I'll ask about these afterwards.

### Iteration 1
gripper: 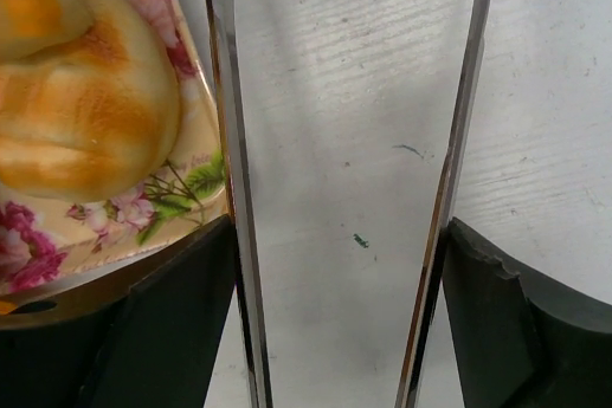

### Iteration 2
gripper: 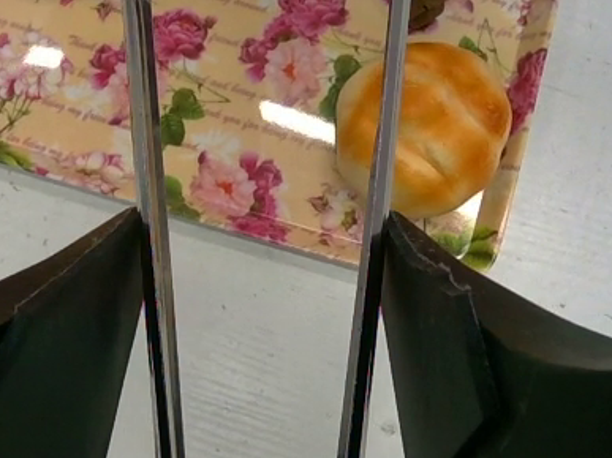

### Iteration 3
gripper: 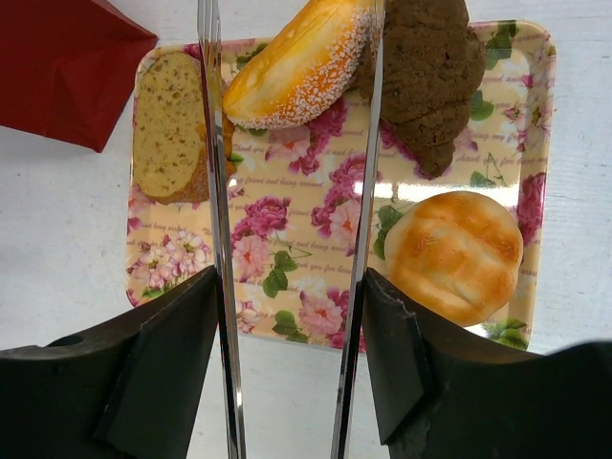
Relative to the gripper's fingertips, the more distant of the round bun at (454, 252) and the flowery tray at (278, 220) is the flowery tray.
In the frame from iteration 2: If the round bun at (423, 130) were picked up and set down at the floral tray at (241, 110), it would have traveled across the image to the left.
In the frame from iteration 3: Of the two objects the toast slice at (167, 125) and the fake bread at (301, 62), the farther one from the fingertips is the toast slice.
